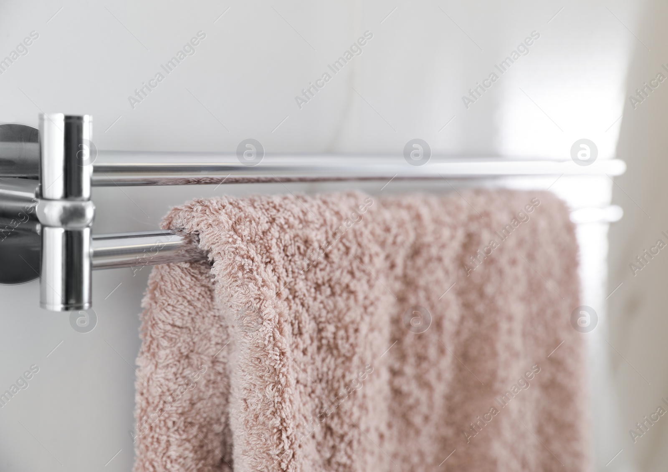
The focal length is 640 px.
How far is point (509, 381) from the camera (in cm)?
41.8
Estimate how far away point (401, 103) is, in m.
0.446
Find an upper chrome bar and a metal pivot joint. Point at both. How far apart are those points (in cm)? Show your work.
Upper chrome bar: at (312, 166), depth ≈ 33.0 cm
Metal pivot joint: at (65, 212), depth ≈ 26.1 cm
Gap across the image ≈ 10.2 cm
Depth gap = 33.0 - 26.1 = 6.9 cm
Distance = √(gap across the image² + depth gap²) = √(10.2² + 6.9²) = 12.3 cm
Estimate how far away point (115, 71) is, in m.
0.330
